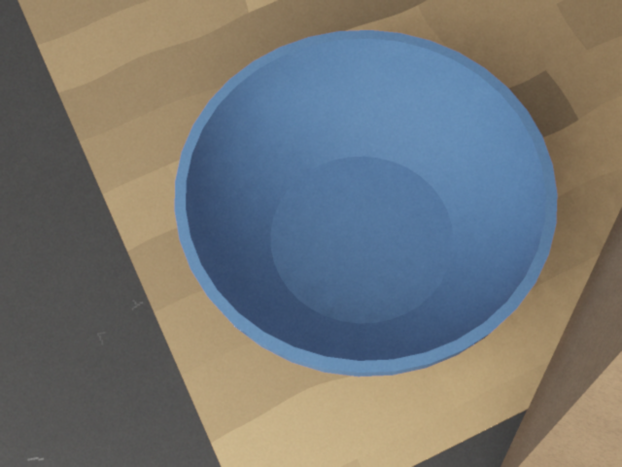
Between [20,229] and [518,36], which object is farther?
[518,36]

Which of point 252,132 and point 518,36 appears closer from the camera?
point 252,132

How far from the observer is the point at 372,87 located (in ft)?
0.962

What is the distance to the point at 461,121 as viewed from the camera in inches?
11.34

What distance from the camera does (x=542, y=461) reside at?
195 mm

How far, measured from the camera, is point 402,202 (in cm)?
29.4

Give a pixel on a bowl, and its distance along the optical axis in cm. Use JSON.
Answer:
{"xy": [365, 202], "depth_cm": 29.4}

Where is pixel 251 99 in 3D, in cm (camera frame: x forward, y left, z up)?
(28.3, 1.8, 3.9)

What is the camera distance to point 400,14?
1.075ft

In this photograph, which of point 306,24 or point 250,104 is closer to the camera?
point 250,104

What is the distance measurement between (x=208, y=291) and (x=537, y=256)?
0.281ft

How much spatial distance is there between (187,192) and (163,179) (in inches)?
1.73

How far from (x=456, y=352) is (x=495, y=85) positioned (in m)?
0.080

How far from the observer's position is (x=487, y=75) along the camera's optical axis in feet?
0.899

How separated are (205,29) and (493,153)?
0.358ft

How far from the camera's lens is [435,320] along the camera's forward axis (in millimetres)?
272

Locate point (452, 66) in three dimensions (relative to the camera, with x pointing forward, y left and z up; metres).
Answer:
(0.279, -0.041, 0.048)

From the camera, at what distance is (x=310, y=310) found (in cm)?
28.0
